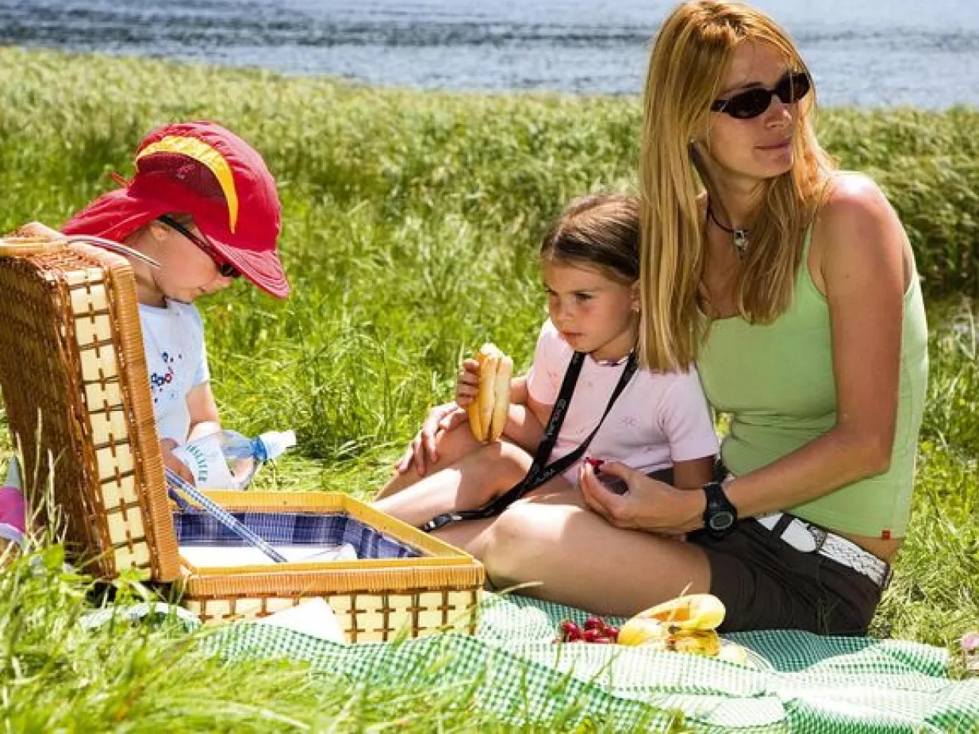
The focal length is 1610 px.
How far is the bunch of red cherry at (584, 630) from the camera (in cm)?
321.5
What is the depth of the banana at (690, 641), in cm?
315.4
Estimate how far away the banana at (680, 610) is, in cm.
325.4
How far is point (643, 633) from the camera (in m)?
3.19
